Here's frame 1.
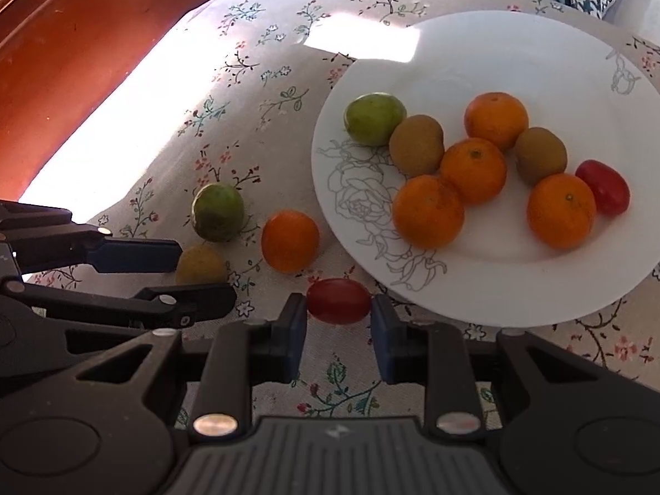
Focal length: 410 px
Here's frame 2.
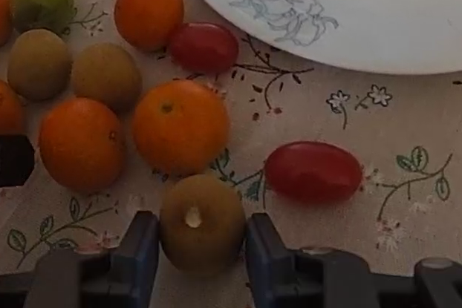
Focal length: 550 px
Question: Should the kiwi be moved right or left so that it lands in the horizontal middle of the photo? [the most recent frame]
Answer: Right.

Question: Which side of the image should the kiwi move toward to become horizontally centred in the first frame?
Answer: Left.

